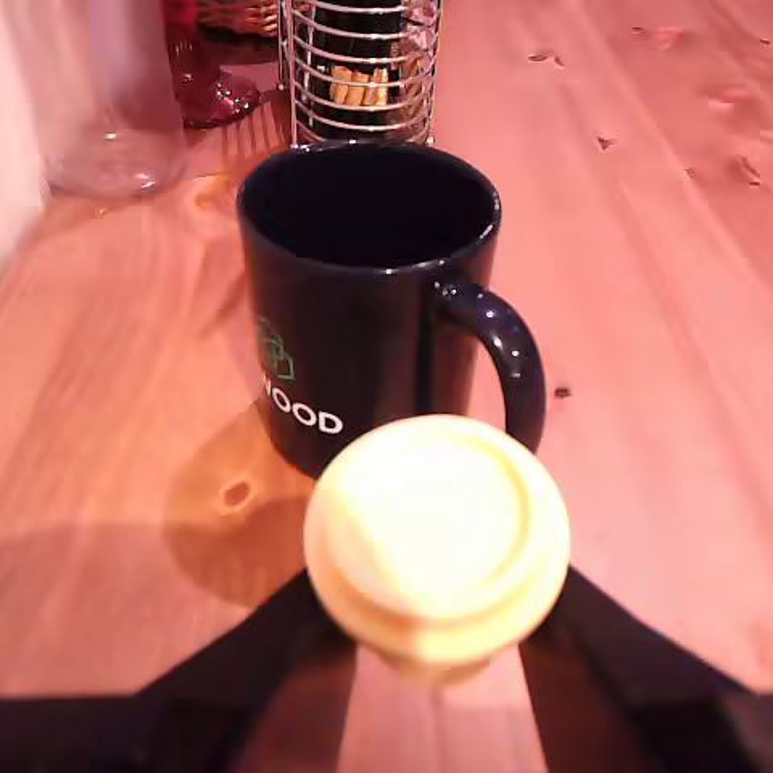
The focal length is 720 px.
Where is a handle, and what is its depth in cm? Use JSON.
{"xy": [472, 306], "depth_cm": 21.0}
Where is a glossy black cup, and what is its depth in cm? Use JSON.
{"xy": [369, 237], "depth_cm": 27.7}
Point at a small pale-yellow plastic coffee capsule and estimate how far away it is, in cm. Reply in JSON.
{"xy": [437, 538], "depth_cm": 9.4}
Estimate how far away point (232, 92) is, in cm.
48.3
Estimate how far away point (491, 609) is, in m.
0.09
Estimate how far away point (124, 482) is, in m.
0.26
